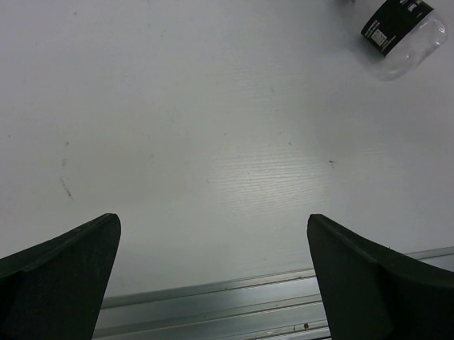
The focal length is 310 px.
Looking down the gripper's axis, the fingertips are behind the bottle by 0.26 m.
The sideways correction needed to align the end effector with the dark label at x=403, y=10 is 0.20 m to the right.
